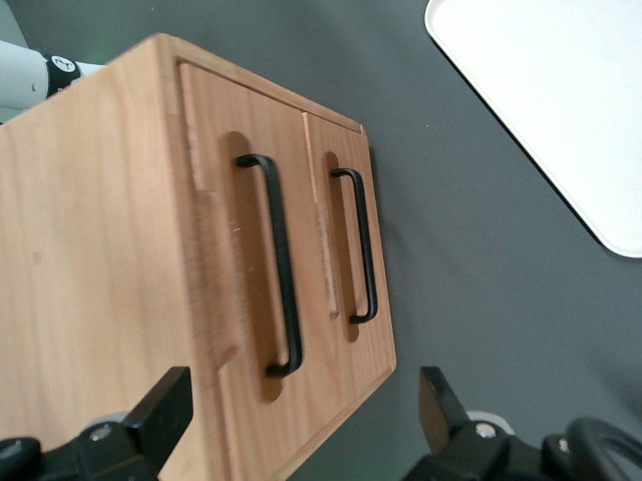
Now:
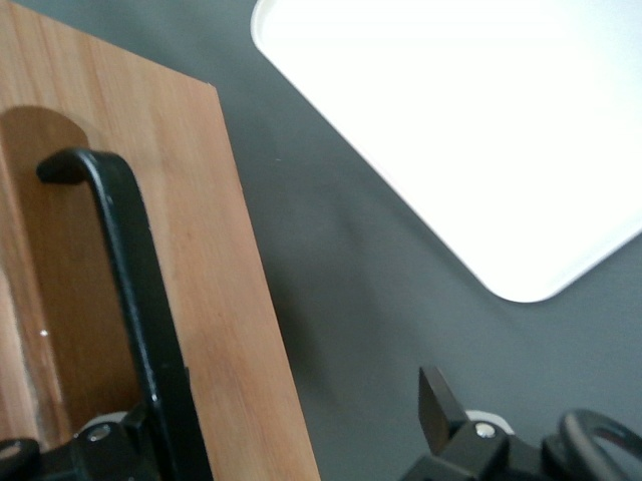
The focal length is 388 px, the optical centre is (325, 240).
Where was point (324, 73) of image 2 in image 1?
[486, 61]
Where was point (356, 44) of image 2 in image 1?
[520, 41]
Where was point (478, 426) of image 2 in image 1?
on the gripper
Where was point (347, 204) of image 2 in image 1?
[488, 170]
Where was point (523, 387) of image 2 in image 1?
[618, 326]
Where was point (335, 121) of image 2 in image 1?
[489, 102]
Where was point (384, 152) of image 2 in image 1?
[530, 131]
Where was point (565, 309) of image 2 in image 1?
out of view
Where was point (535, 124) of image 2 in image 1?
out of view
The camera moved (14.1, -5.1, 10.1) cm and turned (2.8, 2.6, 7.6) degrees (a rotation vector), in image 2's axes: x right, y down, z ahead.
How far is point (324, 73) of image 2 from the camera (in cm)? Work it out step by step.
In image 1: (486, 61)
Lens distortion: small
Without the rotation = (486, 61) rotated by (-2.8, -2.6, -7.6) degrees = (440, 68)
Disparity in x = 440 - 324 = 116 px
Pixels from centre = 440 - 325 = 115 px
Depth = (focal length * move right - pixels from centre * move ahead) / disparity = (388 * 14.1 - 115 * 10.1) / 116 = (5470.8 - 1161.5) / 116 = 4309.3 / 116 = 37.1 cm
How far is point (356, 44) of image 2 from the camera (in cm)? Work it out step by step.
In image 1: (520, 41)
Lens distortion: small
Without the rotation = (520, 41) rotated by (-2.8, -2.6, -7.6) degrees = (469, 46)
Disparity in x = 469 - 356 = 113 px
Pixels from centre = 469 - 325 = 144 px
Depth = (focal length * move right - pixels from centre * move ahead) / disparity = (388 * 14.1 - 144 * 10.1) / 113 = (5470.8 - 1454.4) / 113 = 4016.4 / 113 = 35.5 cm
